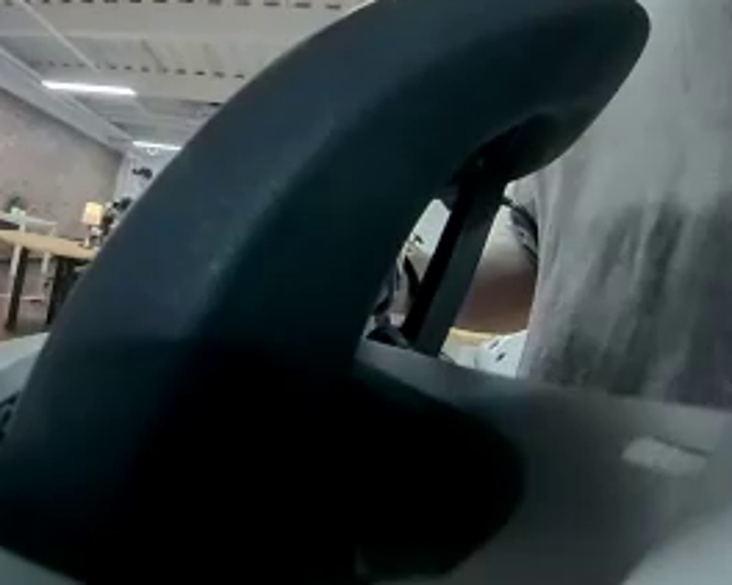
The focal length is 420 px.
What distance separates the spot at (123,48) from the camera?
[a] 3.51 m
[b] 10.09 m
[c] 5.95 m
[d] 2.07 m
[a]
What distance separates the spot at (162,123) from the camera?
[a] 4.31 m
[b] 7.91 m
[a]
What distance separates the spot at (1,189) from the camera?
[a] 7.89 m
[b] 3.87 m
[b]
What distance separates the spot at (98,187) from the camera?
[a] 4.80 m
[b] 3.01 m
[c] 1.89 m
[a]
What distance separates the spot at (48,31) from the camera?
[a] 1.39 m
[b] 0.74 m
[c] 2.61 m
[c]
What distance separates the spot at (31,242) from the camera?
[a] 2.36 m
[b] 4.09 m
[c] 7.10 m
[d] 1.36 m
[a]
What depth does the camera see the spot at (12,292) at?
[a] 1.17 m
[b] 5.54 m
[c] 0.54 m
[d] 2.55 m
[d]
